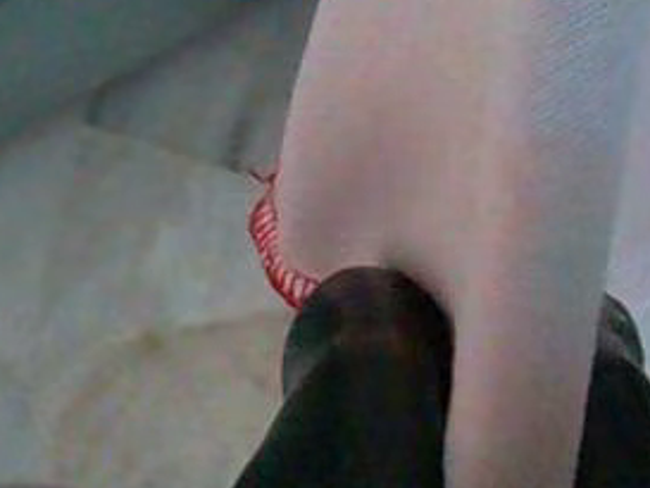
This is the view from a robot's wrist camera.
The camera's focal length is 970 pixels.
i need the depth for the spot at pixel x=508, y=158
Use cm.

~6.0 centimeters.

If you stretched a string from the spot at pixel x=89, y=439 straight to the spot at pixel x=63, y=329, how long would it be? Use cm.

~9.1 centimeters.

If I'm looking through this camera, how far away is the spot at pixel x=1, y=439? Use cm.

~75.2 centimeters.

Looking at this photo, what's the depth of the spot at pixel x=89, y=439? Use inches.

~28.7 inches.

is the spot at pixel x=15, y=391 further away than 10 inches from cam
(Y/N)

Y.

